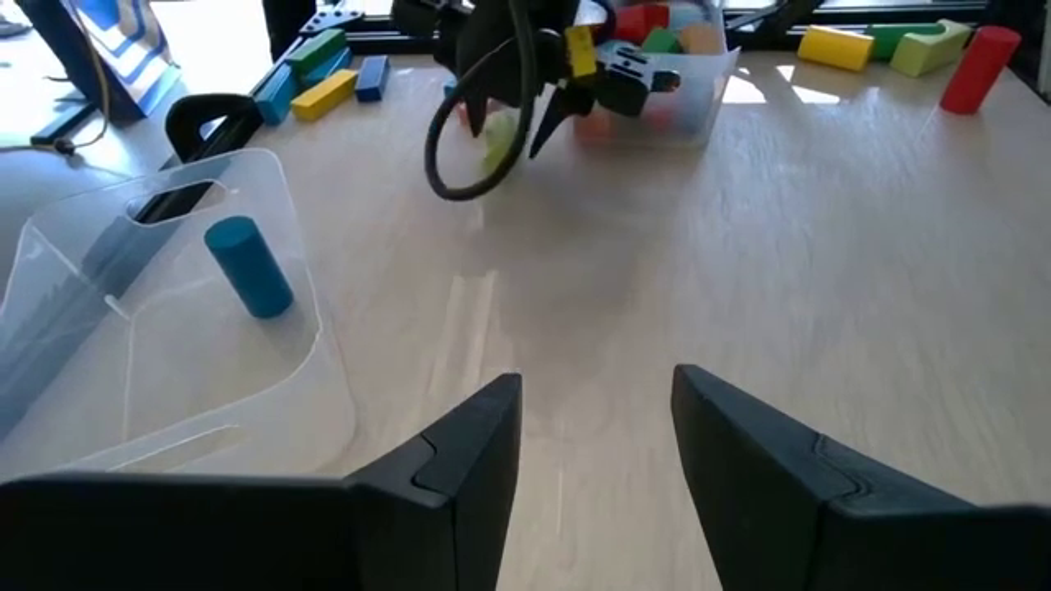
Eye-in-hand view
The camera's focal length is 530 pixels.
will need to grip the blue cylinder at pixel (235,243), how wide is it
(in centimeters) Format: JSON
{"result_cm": 2.9}
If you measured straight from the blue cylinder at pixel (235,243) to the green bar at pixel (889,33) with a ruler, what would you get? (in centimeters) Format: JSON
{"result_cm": 60.4}
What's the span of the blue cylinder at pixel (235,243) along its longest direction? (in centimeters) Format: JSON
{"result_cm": 6.6}
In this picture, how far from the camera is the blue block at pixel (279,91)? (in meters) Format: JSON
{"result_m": 0.516}
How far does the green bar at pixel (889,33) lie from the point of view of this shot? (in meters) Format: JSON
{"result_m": 0.512}
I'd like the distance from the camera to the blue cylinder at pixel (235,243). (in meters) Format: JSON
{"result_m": 0.302}
